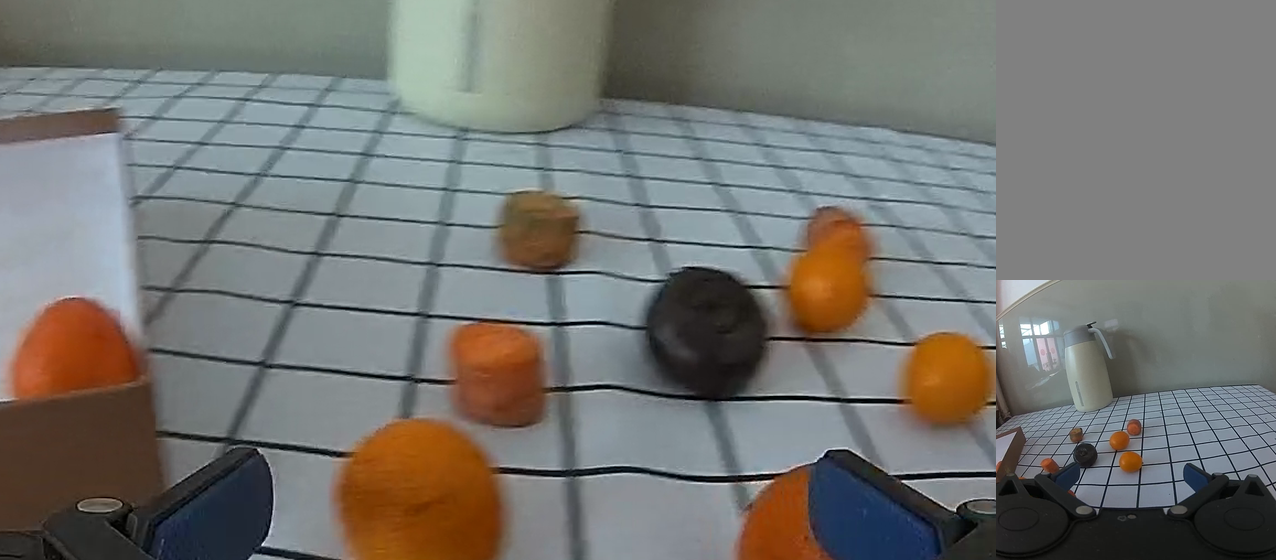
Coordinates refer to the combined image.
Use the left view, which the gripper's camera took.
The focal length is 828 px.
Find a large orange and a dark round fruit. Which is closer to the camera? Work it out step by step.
Large orange: at (421, 522), depth ≈ 15.7 cm
Dark round fruit: at (705, 333), depth ≈ 25.0 cm
Comparison: 15.7 < 25.0
Closer to the camera: large orange
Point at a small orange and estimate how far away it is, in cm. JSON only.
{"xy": [948, 380], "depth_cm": 24.1}
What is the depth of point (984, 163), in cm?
54.7
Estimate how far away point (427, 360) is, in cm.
26.1
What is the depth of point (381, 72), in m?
0.593
